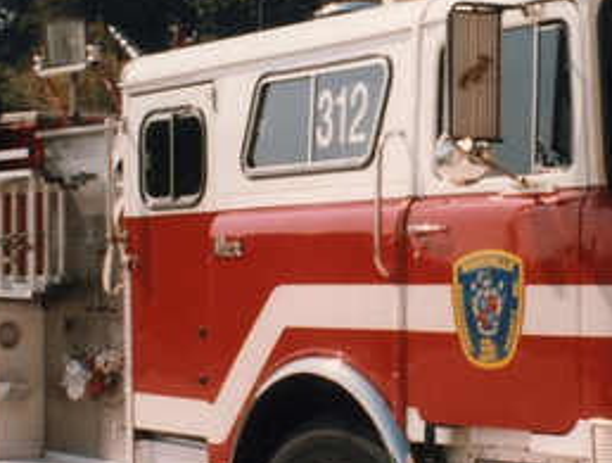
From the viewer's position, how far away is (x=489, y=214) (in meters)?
5.76

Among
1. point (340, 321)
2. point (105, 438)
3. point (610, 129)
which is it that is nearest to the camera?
point (610, 129)

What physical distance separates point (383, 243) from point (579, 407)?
118 cm

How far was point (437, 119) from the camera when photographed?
610cm

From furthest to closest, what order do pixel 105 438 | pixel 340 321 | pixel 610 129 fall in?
pixel 105 438 > pixel 340 321 > pixel 610 129

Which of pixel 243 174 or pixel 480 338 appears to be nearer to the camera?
pixel 480 338

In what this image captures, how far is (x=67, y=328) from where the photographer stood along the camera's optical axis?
8.97m

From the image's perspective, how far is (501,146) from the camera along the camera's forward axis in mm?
5789

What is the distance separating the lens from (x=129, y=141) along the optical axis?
7979 mm

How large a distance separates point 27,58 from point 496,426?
6412 cm

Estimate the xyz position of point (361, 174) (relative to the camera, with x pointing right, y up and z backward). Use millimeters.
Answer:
(218, 222, -6461)

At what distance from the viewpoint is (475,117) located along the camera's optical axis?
535 cm

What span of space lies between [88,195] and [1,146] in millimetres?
896

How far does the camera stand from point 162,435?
25.2 feet

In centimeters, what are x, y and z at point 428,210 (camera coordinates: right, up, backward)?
(45, 8, -606)

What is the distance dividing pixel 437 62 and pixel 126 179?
2.31 metres

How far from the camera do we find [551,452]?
5.46 metres

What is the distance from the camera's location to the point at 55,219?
8833mm

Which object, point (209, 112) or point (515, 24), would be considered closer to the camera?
point (515, 24)

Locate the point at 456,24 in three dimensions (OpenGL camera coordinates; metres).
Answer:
(0.49, 0.67, -5.37)

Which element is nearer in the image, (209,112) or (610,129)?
(610,129)

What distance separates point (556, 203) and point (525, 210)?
0.50 feet

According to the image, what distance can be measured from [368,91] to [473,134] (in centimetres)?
118
